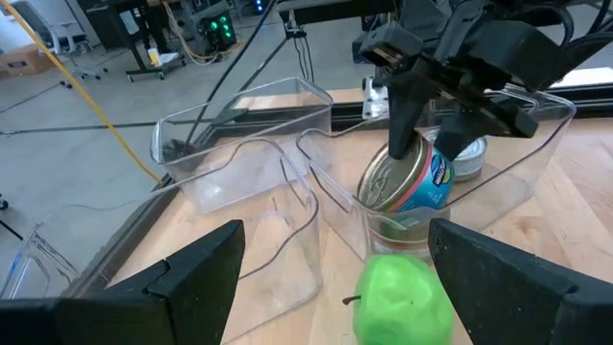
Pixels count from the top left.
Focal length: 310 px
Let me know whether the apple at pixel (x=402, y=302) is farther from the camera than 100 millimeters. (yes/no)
Yes.
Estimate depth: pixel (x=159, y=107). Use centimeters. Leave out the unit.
306.5
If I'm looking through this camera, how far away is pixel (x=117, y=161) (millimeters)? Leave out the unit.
2396
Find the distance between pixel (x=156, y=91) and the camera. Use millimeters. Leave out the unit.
3478
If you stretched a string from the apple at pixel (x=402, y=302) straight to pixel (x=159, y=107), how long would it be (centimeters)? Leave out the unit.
333.7
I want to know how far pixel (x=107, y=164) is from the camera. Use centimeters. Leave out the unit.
239.7
